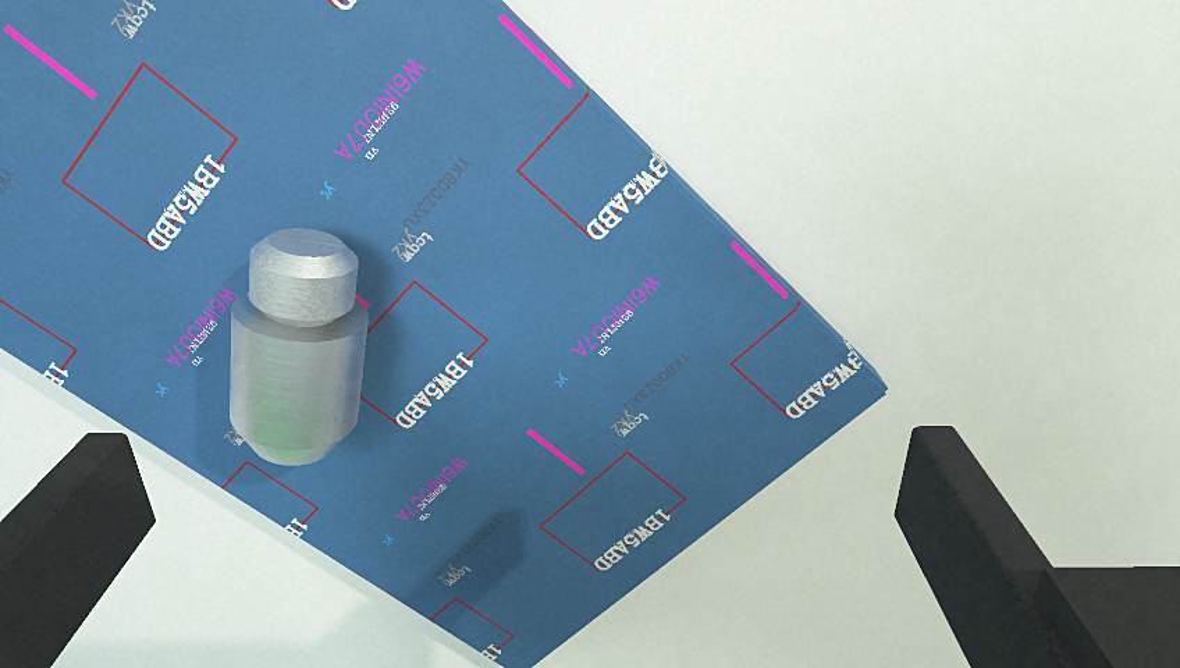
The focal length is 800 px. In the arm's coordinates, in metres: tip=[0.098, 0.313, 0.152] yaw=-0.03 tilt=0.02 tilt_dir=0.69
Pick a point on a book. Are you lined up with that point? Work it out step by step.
Book: pixel (484, 283)
Going straight down, the gripper lands at: (541, 282)
Offset right in the picture ≈ -0.011 m
Offset up in the picture ≈ 0.001 m
Picture right, in the arm's axes = (cos(yaw), sin(yaw)) = (cos(-0.03), sin(-0.03)) = (1.000, -0.030)
Picture up, in the arm's axes = (-sin(yaw), cos(yaw)) = (0.030, 1.000)
Move = offset right × picture right + offset up × picture up = -0.011 × (1.000, -0.030) + 0.001 × (0.030, 1.000) = (-0.011, 0.001) m
Target = tip + move = (0.098, 0.313) + (-0.011, 0.001) = (0.087, 0.314) m
Length of the move = √((-0.011)² + 0.001²) = 0.011 m
Lined up (within 0.02 m)? 0.011 < 0.02, so yes
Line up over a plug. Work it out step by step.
Plug: pixel (297, 347)
Going straight down, the gripper lands at: (541, 282)
Offset right in the picture ≈ -0.042 m
Offset up in the picture ≈ -0.001 m
Picture right, in the arm's axes = (cos(yaw), sin(yaw)) = (cos(-0.03), sin(-0.03)) = (1.000, -0.030)
Picture up, in the arm's axes = (-sin(yaw), cos(yaw)) = (0.030, 1.000)
Move = offset right × picture right + offset up × picture up = -0.042 × (1.000, -0.030) + (-0.001) × (0.030, 1.000) = (-0.042, 0.000) m
Target = tip + move = (0.098, 0.313) + (-0.042, 0.000) = (0.056, 0.313) m
Length of the move = √((-0.042)² + 0.000²) = 0.042 m
Lined up before moving (within 0.02 m)? 0.042 ≥ 0.02, so no
